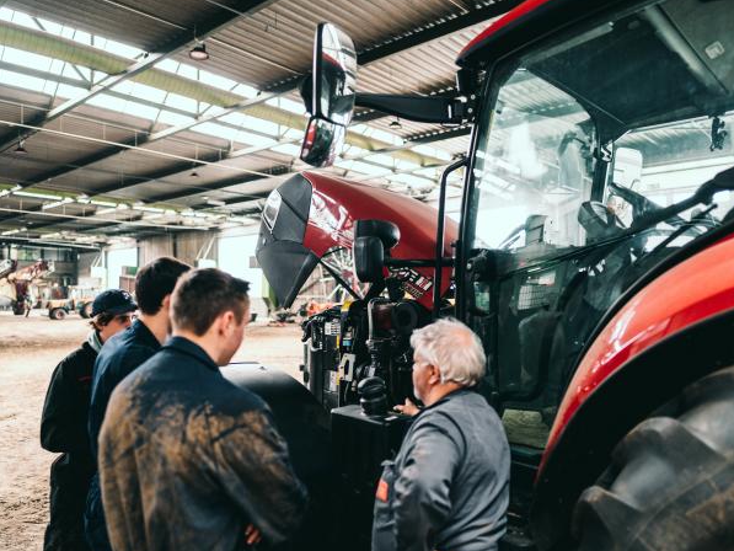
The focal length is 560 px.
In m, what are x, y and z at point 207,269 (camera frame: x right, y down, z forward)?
(-0.50, -0.02, 1.75)

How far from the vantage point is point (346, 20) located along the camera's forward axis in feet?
27.4

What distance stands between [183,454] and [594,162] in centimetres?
185

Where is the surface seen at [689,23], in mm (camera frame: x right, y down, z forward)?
(981, -766, 1664)

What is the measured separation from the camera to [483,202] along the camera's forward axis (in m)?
2.26

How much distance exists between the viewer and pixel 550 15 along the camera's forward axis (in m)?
1.87

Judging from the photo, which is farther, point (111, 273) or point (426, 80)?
point (111, 273)

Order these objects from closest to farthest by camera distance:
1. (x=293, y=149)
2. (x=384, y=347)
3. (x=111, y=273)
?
(x=384, y=347) < (x=293, y=149) < (x=111, y=273)

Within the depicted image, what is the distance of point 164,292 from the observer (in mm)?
2432

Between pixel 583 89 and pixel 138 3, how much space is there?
7934mm

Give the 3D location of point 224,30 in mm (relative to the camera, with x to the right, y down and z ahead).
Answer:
(-2277, -3924, 8949)

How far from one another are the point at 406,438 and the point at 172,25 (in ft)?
28.8

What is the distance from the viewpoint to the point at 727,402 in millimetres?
1190

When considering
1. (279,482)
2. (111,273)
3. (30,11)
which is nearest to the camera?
(279,482)

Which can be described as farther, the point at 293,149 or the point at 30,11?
the point at 293,149

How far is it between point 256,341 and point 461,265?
13.9 metres

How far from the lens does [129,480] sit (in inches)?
60.5

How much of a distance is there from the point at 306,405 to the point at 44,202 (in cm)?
2667

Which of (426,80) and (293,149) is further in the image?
(293,149)

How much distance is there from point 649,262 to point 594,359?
50 cm

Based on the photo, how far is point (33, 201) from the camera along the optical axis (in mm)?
25264

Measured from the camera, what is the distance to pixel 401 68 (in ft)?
32.4

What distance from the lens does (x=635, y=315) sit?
140 centimetres
